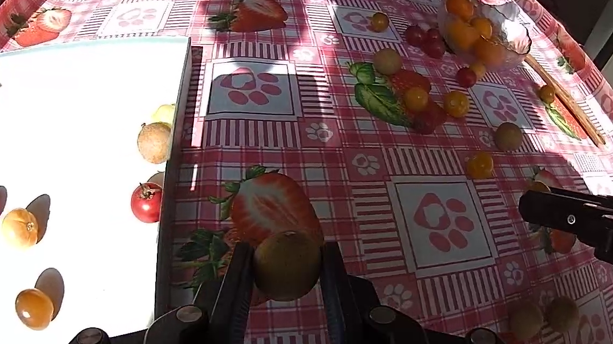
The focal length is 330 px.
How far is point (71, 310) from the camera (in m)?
0.139
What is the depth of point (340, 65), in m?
0.286
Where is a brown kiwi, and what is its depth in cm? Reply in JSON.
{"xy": [286, 265], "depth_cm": 10.5}
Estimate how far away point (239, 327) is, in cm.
8.0
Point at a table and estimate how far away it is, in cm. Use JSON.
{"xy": [440, 229], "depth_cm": 20.0}
